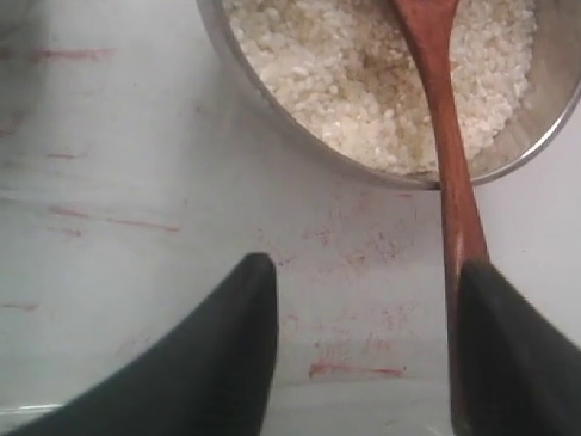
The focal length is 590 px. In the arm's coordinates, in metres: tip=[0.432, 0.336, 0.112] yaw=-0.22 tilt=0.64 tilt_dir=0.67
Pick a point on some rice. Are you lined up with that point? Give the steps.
Rice: at (317, 32)
Where the gripper would land if lowered vertically: (246, 280)
Offset right in the image ~ 0.009 m
Offset up in the image ~ 0.082 m
Image right, in the arm's axes = (cos(yaw), sin(yaw)) = (cos(-0.22), sin(-0.22)) = (0.976, -0.218)
Image up, in the arm's axes = (-sin(yaw), cos(yaw)) = (0.218, 0.976)
Move = offset right * image right + offset up * image up = 0.009 * (0.976, -0.218) + 0.082 * (0.218, 0.976) = (0.027, 0.078) m
Goal = tip + move = (0.432, 0.336) + (0.027, 0.078) = (0.459, 0.414) m
Distance to move = sqrt(0.027**2 + 0.078**2) = 0.083 m
Lined up (within 0.02 m)? 0.083 >= 0.02, so no
